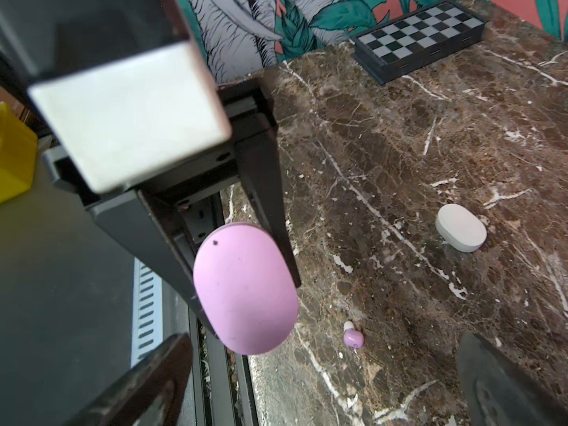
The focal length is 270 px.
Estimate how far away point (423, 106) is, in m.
0.48
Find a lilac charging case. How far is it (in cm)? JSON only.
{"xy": [243, 283], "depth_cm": 12.3}
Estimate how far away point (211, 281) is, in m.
0.12
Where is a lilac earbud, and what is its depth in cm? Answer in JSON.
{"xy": [353, 336], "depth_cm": 28.7}
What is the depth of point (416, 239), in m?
0.35
